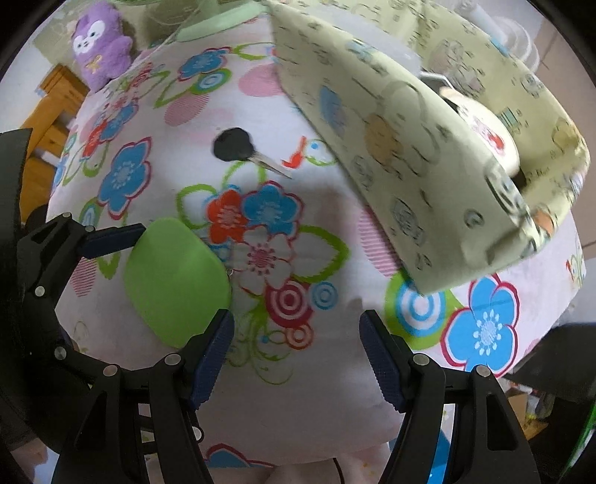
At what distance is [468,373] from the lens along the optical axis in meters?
0.063

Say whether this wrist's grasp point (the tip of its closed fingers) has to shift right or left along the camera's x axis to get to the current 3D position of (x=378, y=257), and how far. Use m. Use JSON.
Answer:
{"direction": "right", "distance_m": 0.050}

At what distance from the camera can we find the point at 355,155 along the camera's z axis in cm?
11.1

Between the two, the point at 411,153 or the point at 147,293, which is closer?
the point at 411,153

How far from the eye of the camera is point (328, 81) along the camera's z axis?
87mm

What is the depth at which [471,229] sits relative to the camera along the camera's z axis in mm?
56

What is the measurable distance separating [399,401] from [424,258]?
0.206 feet

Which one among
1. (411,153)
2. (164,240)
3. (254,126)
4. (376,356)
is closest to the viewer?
(411,153)

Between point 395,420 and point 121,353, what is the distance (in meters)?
0.219

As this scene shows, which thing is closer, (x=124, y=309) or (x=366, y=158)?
(x=366, y=158)

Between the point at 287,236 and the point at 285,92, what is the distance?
0.139 meters

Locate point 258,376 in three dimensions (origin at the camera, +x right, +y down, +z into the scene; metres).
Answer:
(-0.024, 0.077, 0.129)

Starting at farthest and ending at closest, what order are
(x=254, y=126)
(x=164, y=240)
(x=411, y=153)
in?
(x=254, y=126) > (x=164, y=240) > (x=411, y=153)

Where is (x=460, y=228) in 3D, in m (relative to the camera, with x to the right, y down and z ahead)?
(0.053, -0.009, 0.060)

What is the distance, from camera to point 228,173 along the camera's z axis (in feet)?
0.519

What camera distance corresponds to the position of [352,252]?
0.455 feet

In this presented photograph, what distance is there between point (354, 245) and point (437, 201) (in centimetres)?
7.5

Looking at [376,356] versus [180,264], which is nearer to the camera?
[376,356]

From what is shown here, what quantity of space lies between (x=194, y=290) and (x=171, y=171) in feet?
0.350

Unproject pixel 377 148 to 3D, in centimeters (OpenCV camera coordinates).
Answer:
(3.4, -4.5, 8.6)

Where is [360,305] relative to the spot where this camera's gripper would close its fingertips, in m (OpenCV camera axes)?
(0.037, -0.006, 0.003)

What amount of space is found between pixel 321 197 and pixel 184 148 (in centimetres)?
12.9

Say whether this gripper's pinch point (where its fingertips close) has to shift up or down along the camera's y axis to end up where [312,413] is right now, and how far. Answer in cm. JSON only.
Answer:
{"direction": "down", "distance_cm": 6.5}

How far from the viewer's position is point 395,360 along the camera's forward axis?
0.242ft

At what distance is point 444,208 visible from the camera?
0.210ft

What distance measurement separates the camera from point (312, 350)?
0.426 ft

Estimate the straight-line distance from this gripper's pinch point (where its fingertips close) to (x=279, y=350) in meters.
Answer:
0.025
